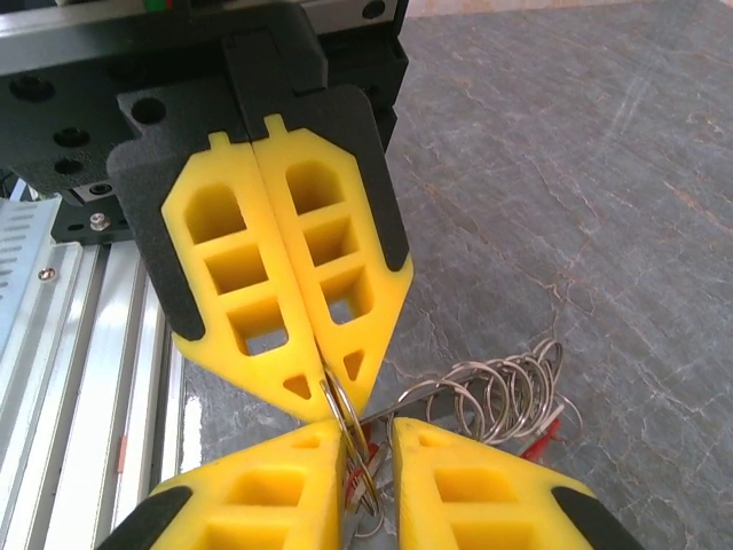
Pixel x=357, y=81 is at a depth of 12.8 centimeters.
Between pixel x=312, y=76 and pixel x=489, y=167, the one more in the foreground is pixel x=312, y=76.
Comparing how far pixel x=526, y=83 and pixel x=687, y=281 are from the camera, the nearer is pixel x=687, y=281.
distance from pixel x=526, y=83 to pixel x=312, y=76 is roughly 45.2 centimeters
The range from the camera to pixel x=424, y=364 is 26.7 centimeters.
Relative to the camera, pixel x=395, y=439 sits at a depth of 8.5 centimeters.
